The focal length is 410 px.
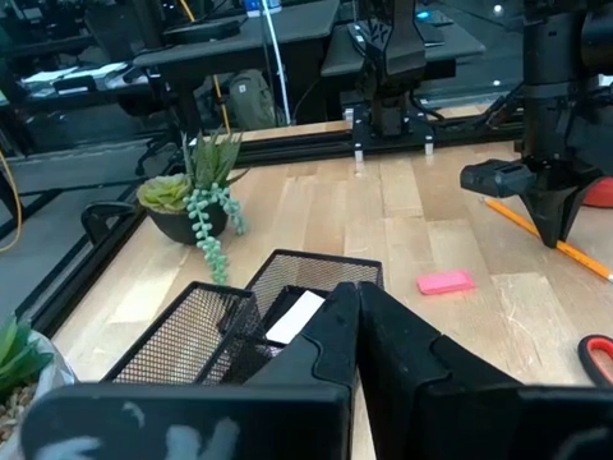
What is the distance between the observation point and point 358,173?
1.985ft

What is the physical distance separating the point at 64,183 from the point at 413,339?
3383 mm

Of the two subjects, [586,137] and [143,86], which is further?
[143,86]

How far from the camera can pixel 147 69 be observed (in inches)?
38.80

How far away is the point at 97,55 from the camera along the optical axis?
3175 mm

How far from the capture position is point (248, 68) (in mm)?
937

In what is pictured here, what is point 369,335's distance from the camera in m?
0.087

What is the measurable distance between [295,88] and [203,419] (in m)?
0.974

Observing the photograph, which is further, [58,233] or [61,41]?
[61,41]

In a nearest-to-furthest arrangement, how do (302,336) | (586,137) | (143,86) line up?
(302,336)
(586,137)
(143,86)

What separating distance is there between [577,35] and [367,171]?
0.318 meters

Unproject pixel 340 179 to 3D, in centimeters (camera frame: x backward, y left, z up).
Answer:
(-59.5, -4.9, 7.2)

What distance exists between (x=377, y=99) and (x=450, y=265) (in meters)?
0.303

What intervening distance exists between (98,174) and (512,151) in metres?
3.019

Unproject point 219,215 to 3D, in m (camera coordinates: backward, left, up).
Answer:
(-0.489, 0.102, 0.017)

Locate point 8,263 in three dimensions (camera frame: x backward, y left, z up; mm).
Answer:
(-2111, 1513, -172)

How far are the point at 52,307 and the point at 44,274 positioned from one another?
6.057 ft

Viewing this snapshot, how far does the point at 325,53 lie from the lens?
946 mm

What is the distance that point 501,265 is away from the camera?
0.392m

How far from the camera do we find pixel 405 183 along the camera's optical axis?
556 mm

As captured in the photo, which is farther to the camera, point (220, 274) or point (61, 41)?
point (61, 41)

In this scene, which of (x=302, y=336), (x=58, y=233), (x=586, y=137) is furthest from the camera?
(x=58, y=233)

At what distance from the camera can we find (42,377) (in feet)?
0.647
